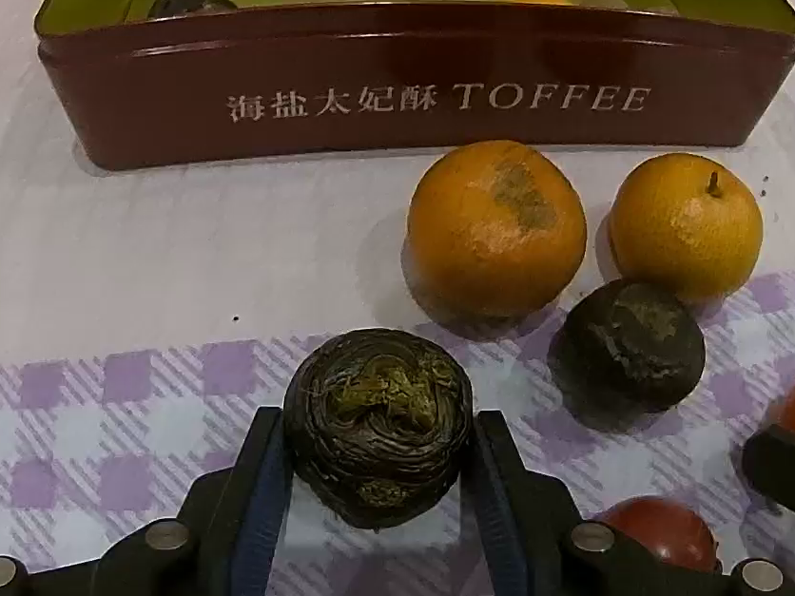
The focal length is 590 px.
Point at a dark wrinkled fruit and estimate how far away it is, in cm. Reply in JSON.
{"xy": [381, 403], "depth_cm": 10.6}
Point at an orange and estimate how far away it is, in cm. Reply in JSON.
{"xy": [493, 223], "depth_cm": 12.3}
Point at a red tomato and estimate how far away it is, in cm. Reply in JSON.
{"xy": [667, 528], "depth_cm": 9.8}
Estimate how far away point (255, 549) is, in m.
0.087
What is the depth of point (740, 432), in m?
0.130
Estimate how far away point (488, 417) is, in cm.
11.3
